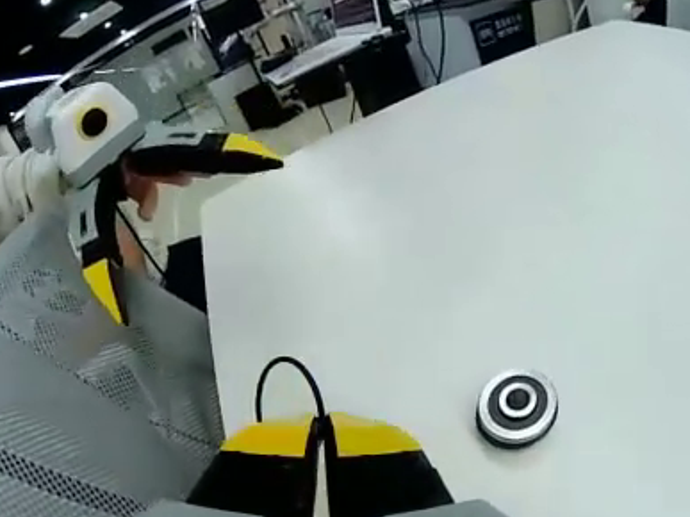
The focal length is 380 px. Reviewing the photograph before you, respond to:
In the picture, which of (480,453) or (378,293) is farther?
(378,293)

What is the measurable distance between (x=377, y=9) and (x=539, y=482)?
768 mm

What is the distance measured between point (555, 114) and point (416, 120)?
0.686ft

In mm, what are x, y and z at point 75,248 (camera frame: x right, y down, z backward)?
(-187, -4, -216)

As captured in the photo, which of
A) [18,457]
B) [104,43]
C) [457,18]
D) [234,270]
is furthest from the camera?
[104,43]

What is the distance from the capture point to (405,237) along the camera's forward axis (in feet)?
1.07

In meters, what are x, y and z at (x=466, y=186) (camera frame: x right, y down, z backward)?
(0.120, -0.069, -0.354)

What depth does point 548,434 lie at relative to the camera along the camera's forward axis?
16.0 centimetres

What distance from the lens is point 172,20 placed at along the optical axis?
158.75 inches

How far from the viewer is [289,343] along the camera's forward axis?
279mm

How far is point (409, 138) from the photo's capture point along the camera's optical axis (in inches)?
19.12

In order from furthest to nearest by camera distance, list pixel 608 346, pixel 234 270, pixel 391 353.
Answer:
1. pixel 234 270
2. pixel 391 353
3. pixel 608 346

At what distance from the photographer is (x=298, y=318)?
29.7 cm

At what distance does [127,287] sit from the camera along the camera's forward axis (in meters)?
0.29

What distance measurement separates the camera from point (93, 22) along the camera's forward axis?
134.73 inches

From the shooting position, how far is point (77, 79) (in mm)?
4031

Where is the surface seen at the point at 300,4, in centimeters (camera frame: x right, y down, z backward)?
(-45.7, -295.5, -366.5)

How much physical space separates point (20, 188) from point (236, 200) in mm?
314

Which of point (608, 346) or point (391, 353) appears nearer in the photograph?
point (608, 346)

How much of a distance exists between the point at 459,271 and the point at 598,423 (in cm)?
15.3

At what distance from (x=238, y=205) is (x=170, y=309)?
0.756 ft

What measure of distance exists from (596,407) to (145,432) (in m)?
0.27
